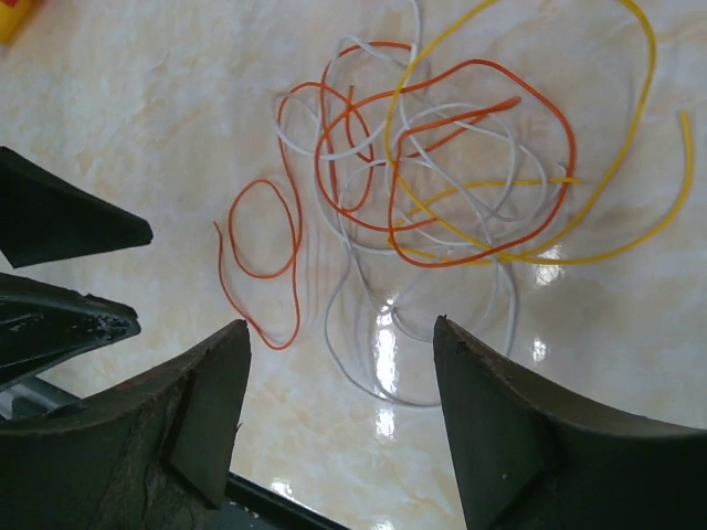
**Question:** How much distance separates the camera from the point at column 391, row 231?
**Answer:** approx. 226 mm

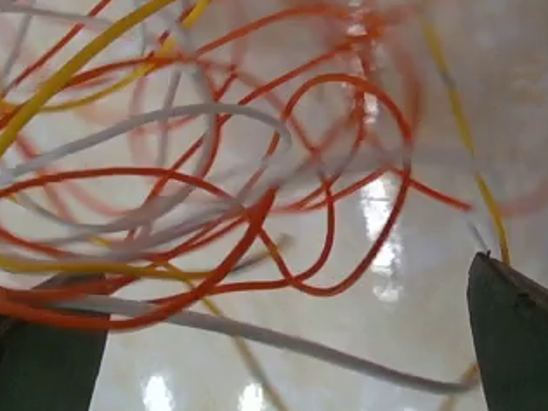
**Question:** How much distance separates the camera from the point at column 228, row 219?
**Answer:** approx. 229 mm

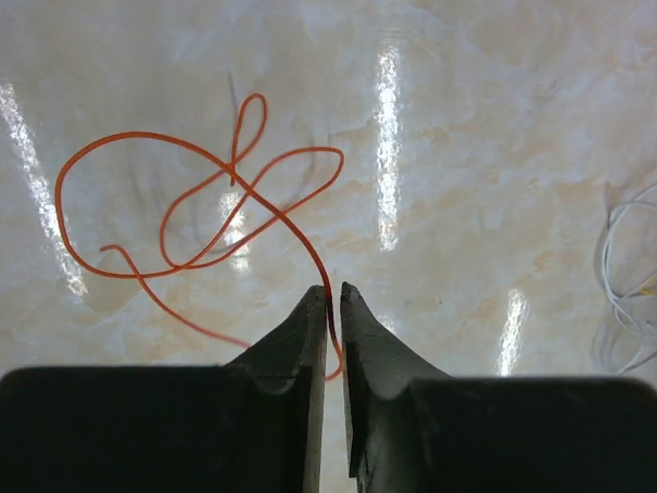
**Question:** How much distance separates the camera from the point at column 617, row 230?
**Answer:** approx. 283 mm

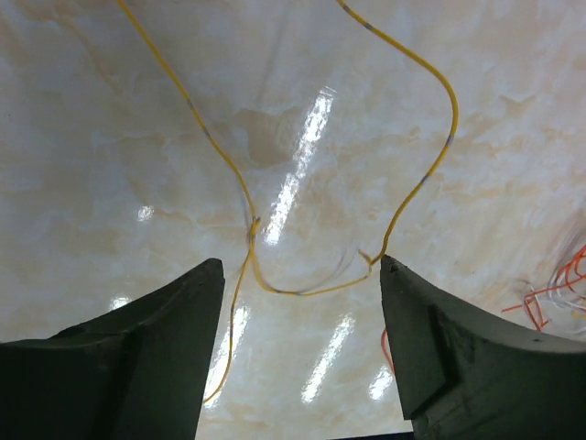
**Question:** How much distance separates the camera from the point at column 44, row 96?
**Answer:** approx. 137 mm

